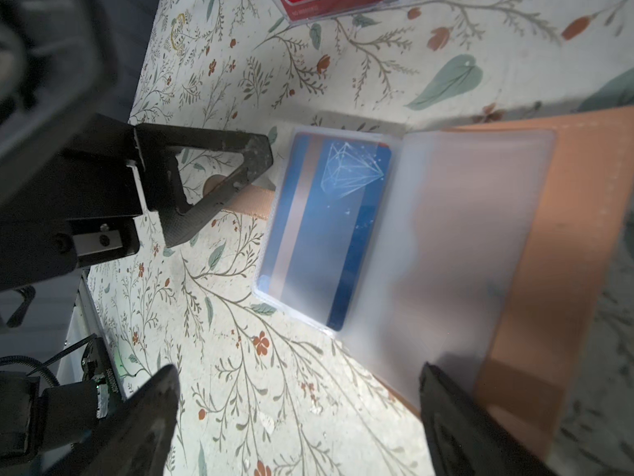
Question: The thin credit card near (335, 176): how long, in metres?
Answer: Roughly 0.087 metres

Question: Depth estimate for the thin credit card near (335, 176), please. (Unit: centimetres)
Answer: Roughly 14.3 centimetres

